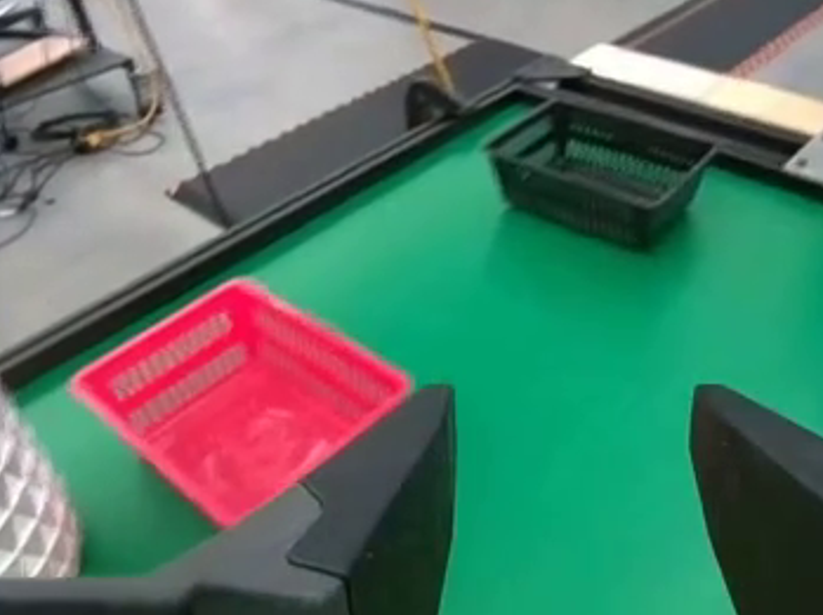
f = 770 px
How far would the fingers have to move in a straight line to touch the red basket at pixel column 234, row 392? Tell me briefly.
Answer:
About 15.8 inches.
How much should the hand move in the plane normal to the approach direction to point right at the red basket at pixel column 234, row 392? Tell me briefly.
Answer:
Move 6.9 inches left and 6.4 inches down.
